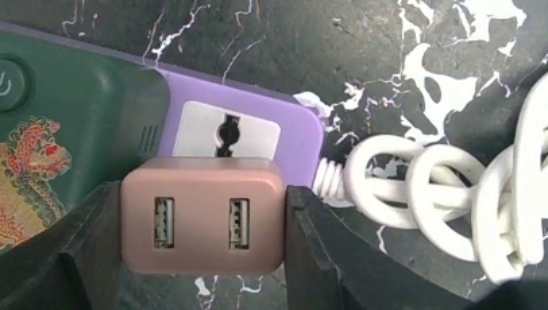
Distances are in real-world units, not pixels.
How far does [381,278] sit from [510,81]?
149 millimetres

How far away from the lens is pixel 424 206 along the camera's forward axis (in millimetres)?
186

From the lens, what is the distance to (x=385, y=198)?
205 mm

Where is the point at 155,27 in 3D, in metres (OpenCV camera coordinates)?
(-0.046, -0.050, 0.224)

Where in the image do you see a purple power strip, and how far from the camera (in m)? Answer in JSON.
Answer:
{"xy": [276, 117], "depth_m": 0.194}

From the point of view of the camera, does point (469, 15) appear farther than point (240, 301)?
No

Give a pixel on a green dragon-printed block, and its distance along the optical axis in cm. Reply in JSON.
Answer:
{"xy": [19, 151], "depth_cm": 13.9}

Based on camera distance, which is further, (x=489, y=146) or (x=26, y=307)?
(x=489, y=146)

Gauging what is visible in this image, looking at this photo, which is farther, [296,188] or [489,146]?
[489,146]

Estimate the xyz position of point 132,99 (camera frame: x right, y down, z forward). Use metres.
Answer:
(-0.037, -0.015, 0.152)

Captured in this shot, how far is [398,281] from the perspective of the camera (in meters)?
0.086

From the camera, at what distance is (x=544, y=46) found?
209 mm

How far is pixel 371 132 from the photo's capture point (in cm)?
22.0

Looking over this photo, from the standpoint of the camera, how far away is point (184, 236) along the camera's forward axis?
0.139 meters

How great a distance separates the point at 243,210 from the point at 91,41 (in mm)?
125

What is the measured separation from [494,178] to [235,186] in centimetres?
8.7

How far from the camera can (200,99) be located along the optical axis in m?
0.194

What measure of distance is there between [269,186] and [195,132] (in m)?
0.064

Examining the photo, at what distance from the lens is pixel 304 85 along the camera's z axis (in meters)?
0.220

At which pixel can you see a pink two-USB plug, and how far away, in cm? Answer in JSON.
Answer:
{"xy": [204, 205], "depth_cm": 13.9}
